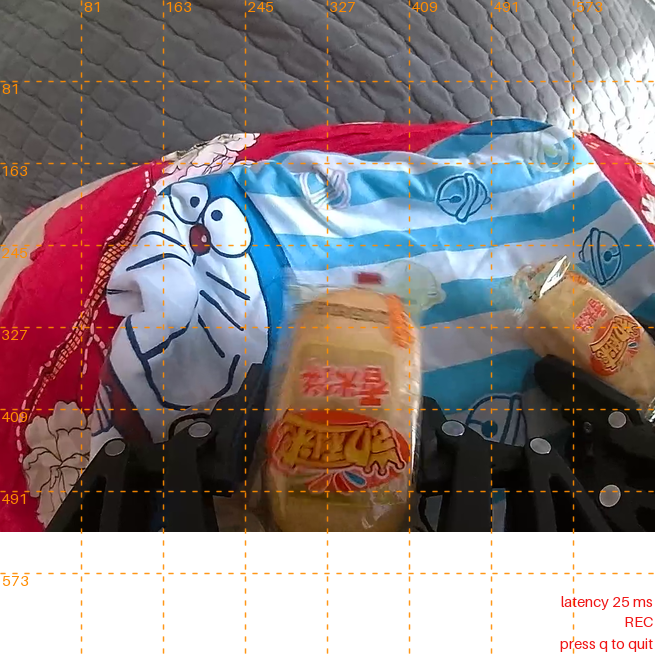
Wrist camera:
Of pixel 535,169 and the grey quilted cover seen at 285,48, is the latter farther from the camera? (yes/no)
yes
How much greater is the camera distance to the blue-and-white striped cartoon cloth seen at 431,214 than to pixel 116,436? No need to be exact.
10 centimeters
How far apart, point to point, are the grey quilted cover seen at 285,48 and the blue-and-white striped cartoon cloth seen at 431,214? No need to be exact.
29 centimeters
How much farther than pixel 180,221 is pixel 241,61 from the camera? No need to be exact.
14 centimeters
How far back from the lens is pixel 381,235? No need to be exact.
18 centimeters
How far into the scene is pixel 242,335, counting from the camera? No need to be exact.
14 centimeters
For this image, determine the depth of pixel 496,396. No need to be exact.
11 centimeters
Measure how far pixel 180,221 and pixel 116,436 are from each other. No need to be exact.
12 centimeters
